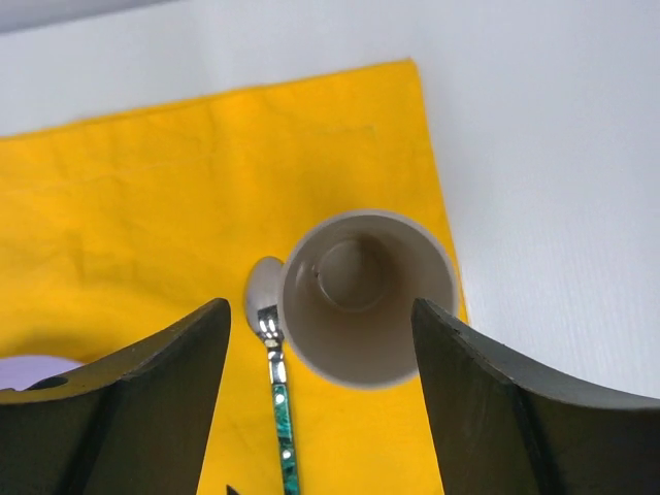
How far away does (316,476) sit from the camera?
1.072 ft

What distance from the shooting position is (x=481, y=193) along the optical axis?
0.321 m

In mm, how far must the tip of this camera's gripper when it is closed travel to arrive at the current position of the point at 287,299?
61

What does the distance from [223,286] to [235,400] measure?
0.093 m

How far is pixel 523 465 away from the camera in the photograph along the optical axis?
0.222ft

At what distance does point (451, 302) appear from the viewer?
19.3 centimetres

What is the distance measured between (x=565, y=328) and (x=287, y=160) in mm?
262

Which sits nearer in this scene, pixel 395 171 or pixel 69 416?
pixel 69 416

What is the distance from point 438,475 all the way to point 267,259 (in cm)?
22.5

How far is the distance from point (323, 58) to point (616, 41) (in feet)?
0.770

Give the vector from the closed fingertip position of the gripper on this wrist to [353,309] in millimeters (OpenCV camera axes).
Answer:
(22, 26, 171)

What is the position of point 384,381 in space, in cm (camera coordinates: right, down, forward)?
(2.6, 6.3, 19.7)

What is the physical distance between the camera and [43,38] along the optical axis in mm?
315

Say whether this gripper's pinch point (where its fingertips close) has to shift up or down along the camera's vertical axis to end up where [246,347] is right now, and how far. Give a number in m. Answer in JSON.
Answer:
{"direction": "down", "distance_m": 0.056}

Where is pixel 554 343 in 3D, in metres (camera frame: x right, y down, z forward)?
(0.182, 0.075, 0.325)

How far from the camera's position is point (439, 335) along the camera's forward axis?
116 millimetres

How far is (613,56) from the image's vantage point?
0.320 meters

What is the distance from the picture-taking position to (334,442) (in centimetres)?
32.5

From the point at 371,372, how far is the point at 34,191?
298 millimetres

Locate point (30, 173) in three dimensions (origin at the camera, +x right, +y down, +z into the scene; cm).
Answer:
(-23.6, -6.1, 31.5)

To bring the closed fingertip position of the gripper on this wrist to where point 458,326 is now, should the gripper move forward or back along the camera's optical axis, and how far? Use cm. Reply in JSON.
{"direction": "back", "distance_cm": 3.4}

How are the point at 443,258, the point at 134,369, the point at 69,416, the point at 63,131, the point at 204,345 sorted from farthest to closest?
the point at 63,131 > the point at 443,258 > the point at 204,345 > the point at 134,369 > the point at 69,416

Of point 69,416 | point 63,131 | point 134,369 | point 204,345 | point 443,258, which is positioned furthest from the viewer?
point 63,131

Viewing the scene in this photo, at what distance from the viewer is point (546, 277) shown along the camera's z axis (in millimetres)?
323

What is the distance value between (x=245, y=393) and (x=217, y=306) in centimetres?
21.4

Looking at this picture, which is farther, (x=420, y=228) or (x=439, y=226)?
(x=439, y=226)

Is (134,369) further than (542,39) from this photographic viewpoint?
No
